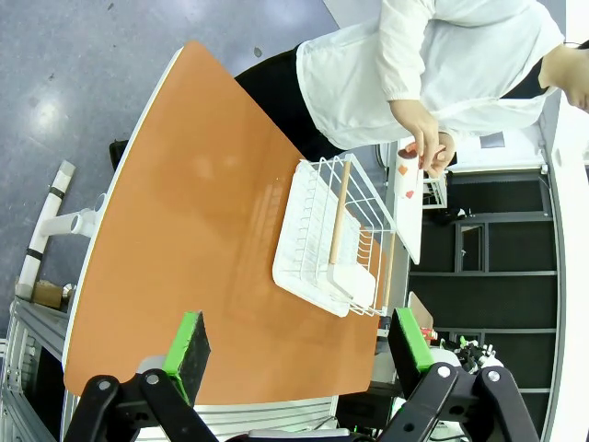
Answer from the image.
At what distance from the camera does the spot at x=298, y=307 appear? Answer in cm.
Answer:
About 77.7 centimetres from the camera.
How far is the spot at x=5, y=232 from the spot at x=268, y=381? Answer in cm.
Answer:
approx 97.8 centimetres
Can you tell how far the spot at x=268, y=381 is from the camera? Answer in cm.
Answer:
Looks like 65.7 centimetres.
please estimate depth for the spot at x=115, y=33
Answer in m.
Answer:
The depth is 1.159 metres.
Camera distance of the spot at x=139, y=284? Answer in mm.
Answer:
Maybe 425 millimetres.
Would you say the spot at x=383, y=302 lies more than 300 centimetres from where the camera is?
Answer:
No.
